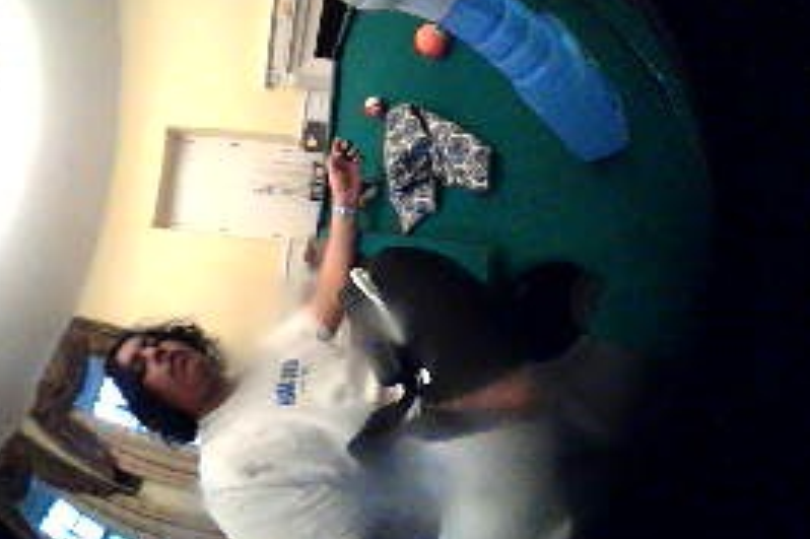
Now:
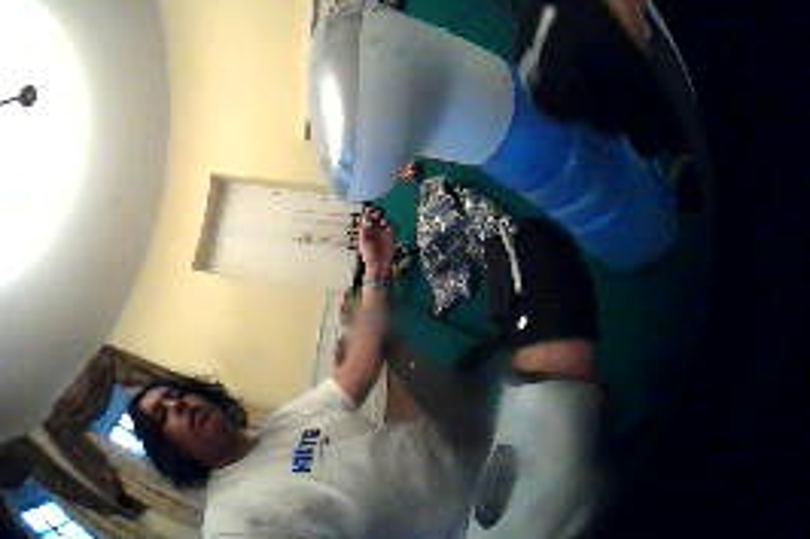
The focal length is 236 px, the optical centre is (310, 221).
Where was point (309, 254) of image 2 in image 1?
[269, 205]
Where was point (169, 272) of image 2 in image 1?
[129, 232]
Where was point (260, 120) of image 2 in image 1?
[217, 68]
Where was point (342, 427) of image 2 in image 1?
[320, 356]
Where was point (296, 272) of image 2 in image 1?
[258, 223]
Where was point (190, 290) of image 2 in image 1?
[152, 249]
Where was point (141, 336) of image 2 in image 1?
[109, 303]
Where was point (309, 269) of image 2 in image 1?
[270, 220]
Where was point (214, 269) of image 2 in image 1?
[174, 225]
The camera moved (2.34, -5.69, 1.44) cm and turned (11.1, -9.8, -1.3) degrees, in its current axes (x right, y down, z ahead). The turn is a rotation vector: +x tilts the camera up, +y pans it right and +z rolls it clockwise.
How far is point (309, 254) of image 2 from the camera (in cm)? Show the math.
Same point in image 1: (269, 205)
Lens distortion: small
Corrected for the turn = (269, 205) rotated by (-11.1, 9.8, 1.3) degrees = (310, 250)
Shift in y = 250 - 254 = -4 px, too small to triangulate
Estimated depth ≈ 312.3 cm
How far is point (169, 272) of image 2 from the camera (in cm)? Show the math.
Same point in image 1: (129, 232)
Lens distortion: too large to triangulate
Estimated depth ≈ 303.1 cm
